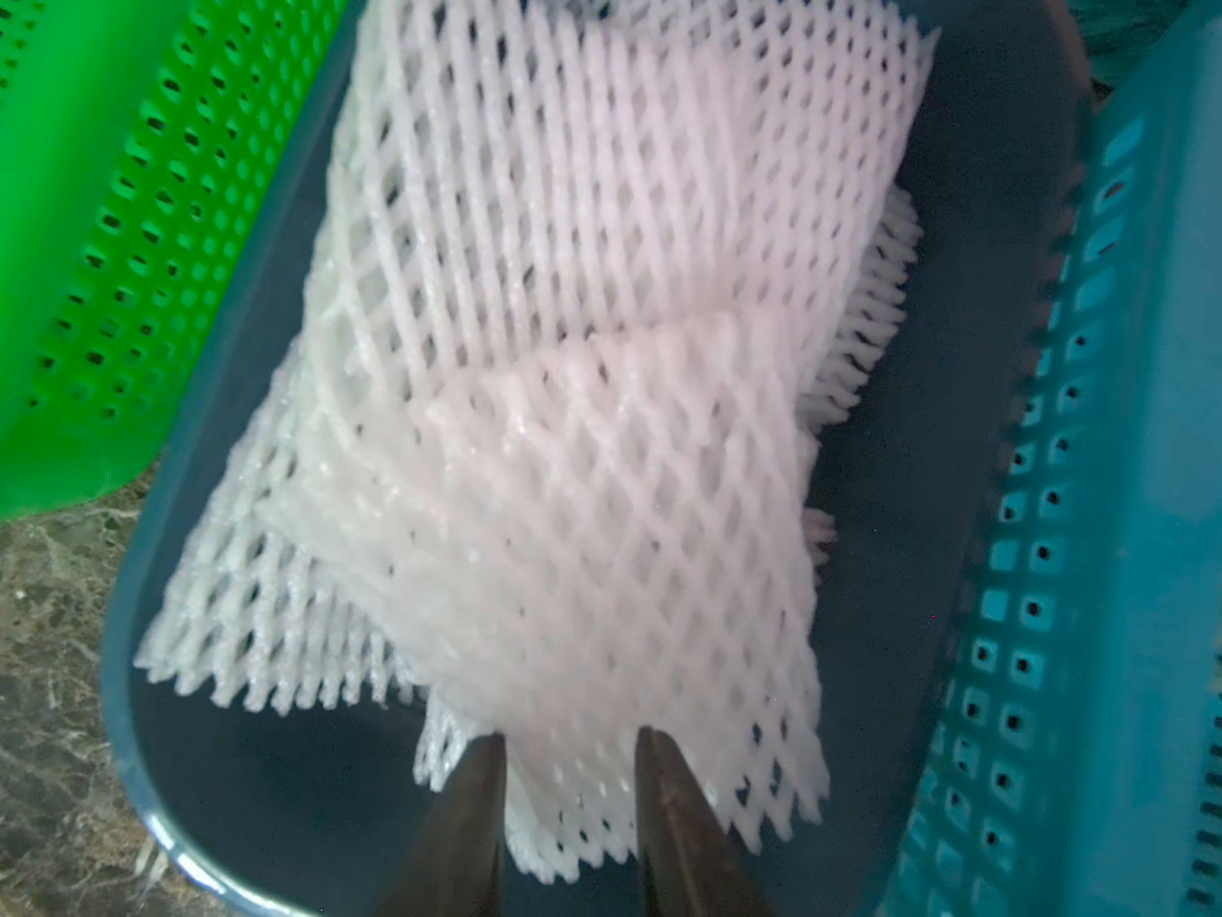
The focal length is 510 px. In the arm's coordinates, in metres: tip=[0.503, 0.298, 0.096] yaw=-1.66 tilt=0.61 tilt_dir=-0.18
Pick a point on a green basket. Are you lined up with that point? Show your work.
Green basket: pixel (63, 141)
Spot straight below the gripper: (565, 763)
Error right in the image ≈ -0.075 m
Error up in the image ≈ 0.090 m
Image right, in the arm's axes = (cos(yaw), sin(yaw)) = (cos(-1.66), sin(-1.66)) = (-0.089, -0.996)
Image up, in the arm's axes = (-sin(yaw), cos(yaw)) = (0.996, -0.089)
Move = error right × image right + error up × image up = -0.075 × (-0.089, -0.996) + 0.090 × (0.996, -0.089) = (0.096, 0.067) m
New position = tip + move = (0.503, 0.298) + (0.096, 0.067) = (0.599, 0.365) m
Length of the move = √(0.096² + 0.067²) = 0.117 m
Lined up (within 0.02 m)? 0.117 ≥ 0.02, so no
